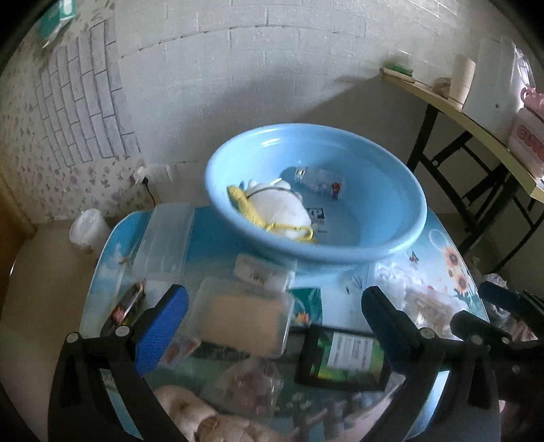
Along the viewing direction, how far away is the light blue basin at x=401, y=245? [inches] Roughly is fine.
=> I'd say 6 inches.
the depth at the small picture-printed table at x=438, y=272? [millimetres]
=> That's 229 millimetres.
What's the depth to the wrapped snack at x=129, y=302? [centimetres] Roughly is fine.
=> Roughly 18 centimetres from the viewpoint.
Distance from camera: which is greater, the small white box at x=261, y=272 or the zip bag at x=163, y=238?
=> The zip bag is further.
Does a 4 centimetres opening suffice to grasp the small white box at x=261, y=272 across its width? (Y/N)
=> Y
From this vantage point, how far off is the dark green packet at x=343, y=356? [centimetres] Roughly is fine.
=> Depth: 15 centimetres.
